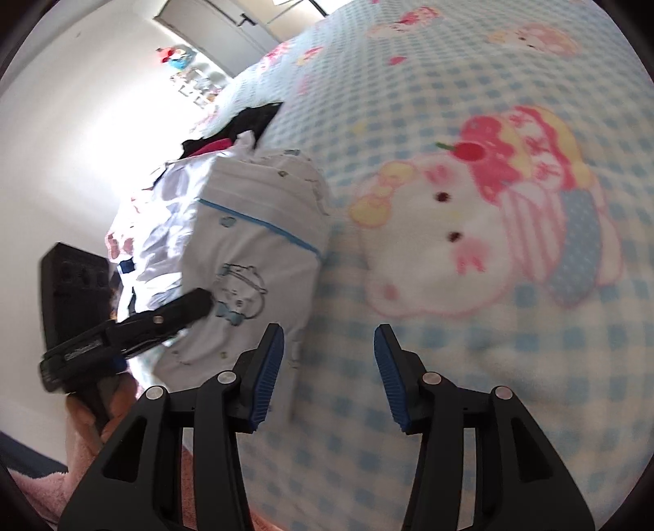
| lens-to-point (163, 112) distance | 184.5 cm. |
| Euclidean point (419, 174)–point (373, 85) | 21.4 cm. |
| true distance point (346, 210) to point (163, 112) | 281.3 cm. |
| camera depth of point (346, 210) | 23.1 cm. |
| 3D distance between point (139, 421) and point (532, 302) | 18.6 cm. |
